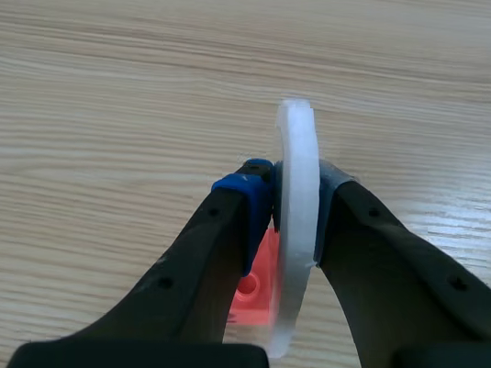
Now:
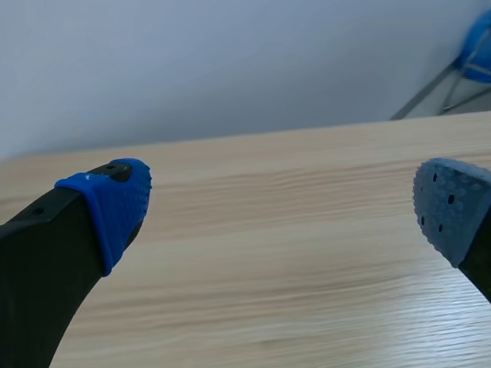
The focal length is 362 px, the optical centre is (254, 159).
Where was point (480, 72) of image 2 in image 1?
out of view
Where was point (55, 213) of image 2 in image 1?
on the gripper
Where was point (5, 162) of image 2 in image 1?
out of view
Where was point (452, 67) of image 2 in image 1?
out of view
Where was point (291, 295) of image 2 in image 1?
[337, 69]
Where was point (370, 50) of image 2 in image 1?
out of view
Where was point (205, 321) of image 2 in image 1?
[215, 71]
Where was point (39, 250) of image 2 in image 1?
on the gripper
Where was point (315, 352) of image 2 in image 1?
[356, 135]
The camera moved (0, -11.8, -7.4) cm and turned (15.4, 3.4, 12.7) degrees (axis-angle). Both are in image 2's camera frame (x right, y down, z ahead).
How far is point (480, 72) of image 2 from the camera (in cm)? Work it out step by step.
In image 1: out of view, so can't triangulate
Depth by eye: about 167.9 cm
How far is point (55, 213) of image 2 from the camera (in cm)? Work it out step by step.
In image 1: it moves with the camera, so can't triangulate
Depth by eye: about 7.7 cm
